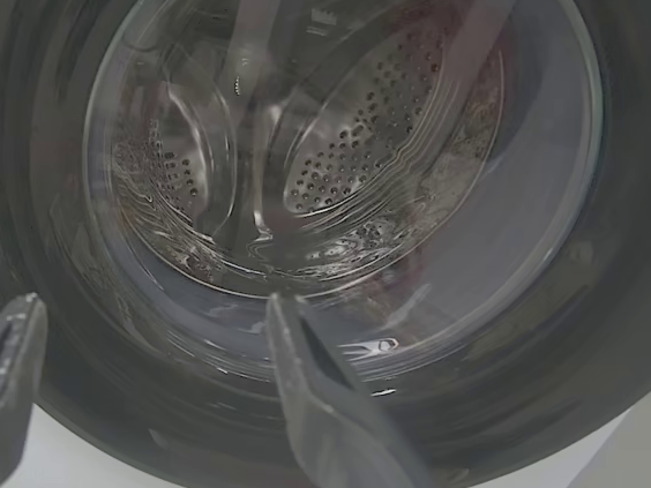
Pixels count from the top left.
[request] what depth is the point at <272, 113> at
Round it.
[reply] ~40 cm
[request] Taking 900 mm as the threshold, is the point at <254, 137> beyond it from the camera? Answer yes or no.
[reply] no
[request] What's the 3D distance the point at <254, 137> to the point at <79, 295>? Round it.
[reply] ~17 cm
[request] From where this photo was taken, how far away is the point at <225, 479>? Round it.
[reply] ~42 cm
